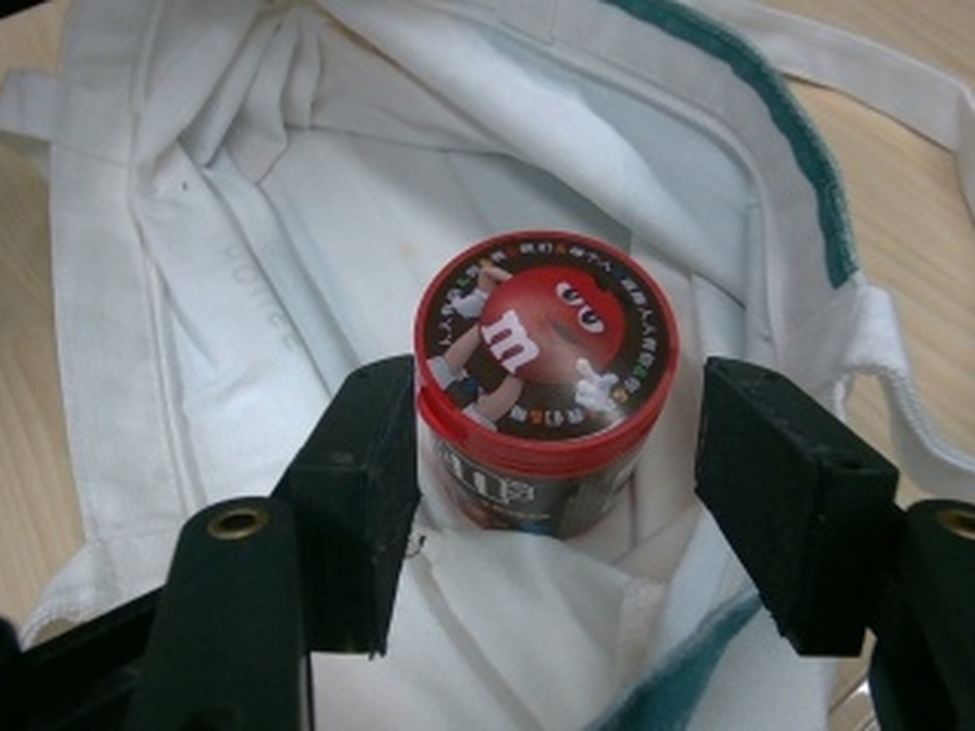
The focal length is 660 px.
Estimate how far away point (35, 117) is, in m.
0.241
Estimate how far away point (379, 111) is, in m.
0.285
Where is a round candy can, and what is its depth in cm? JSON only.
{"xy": [543, 351], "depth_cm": 15.5}
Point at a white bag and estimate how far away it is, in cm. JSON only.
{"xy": [284, 147], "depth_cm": 29.3}
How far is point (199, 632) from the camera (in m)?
0.053
